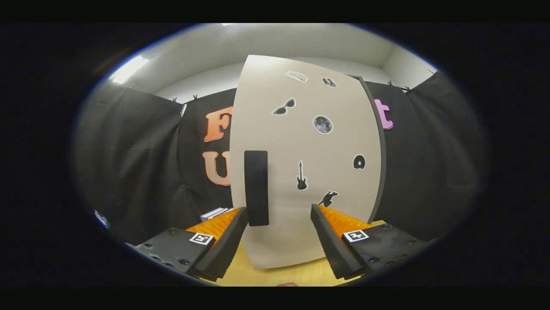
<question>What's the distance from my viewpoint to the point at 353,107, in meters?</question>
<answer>About 0.315 meters.</answer>
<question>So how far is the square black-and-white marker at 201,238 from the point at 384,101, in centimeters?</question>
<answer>About 115.4 centimeters apart.</answer>
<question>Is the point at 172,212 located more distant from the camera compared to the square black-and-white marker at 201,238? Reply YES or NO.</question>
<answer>YES</answer>
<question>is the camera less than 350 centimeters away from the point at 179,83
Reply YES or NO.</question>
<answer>YES</answer>
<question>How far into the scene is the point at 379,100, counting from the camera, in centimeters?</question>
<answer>Looks like 70.7 centimeters.</answer>
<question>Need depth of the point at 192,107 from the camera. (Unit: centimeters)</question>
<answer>107.9 centimeters.</answer>
